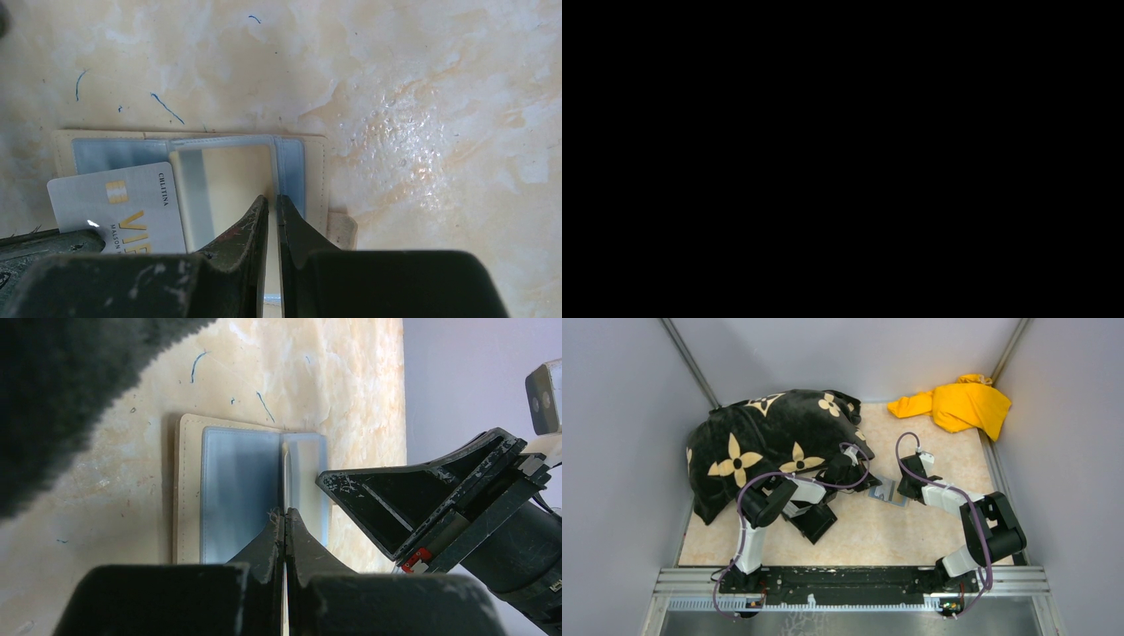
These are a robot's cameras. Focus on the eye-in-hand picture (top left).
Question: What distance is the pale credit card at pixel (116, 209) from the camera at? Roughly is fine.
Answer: around 14cm

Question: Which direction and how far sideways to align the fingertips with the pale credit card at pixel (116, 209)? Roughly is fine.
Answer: 8cm to the left

